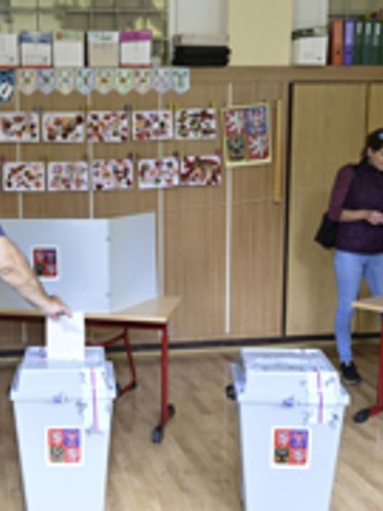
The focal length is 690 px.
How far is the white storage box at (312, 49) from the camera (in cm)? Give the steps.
Endpoints: (310, 27), (310, 66)
Actual span ≈ 26.0 cm
Apparent span = 66 - 27 = 39 px
Distance from the camera = focal length × actual span / apparent span = 690 × 26.0 / 39 = 460.0 cm
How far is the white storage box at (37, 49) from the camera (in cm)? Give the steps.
Endpoints: (35, 31), (35, 67)
Actual span ≈ 23.1 cm
Apparent span = 67 - 31 = 36 px
Distance from the camera = focal length × actual span / apparent span = 690 × 23.1 / 36 = 442.8 cm
